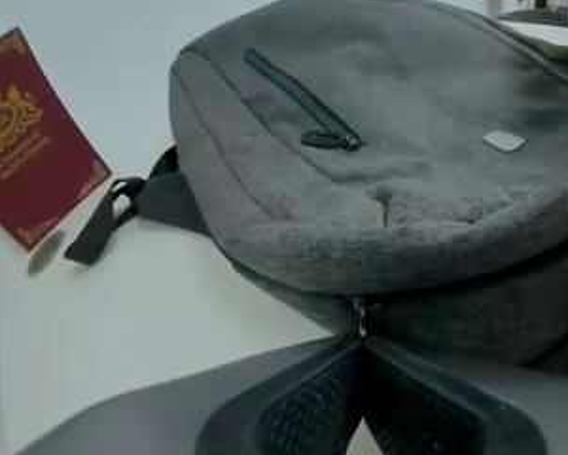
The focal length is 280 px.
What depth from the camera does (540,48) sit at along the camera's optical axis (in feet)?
0.491

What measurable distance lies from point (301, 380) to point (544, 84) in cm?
25.5

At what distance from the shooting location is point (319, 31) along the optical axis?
230mm

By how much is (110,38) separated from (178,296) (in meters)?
0.376

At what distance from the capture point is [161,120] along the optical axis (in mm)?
433

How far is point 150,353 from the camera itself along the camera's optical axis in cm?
17.0

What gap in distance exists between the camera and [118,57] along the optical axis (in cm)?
35.6

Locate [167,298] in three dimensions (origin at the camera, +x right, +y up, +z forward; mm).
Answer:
(-78, -47, 193)

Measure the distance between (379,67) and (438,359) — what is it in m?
0.216

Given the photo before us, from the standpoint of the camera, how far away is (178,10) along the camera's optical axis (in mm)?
373

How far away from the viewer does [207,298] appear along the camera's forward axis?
180mm

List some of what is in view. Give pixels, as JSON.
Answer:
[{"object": "small pale label", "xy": [506, 139]}, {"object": "red booklet", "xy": [10, 131]}, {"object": "short pocket zipper", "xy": [309, 103]}]

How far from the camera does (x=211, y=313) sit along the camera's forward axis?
0.171m

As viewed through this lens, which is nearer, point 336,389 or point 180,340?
point 336,389

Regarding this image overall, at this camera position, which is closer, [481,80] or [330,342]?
[330,342]

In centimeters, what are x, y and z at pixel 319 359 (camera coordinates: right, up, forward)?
(1.0, -4.2, 8.9)

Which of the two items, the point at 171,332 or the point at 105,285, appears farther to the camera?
the point at 105,285

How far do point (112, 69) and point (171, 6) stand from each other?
12.7cm
